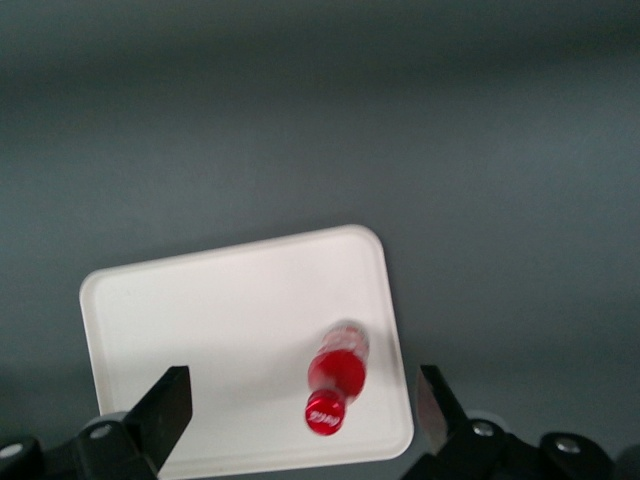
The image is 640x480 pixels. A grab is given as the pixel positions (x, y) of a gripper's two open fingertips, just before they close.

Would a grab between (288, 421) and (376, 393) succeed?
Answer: Yes

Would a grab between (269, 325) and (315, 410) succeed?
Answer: No

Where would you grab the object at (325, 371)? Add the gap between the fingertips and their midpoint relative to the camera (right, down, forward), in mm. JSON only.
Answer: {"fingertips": [[297, 371], [369, 406]], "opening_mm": 60, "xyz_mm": [6, 113, 293]}

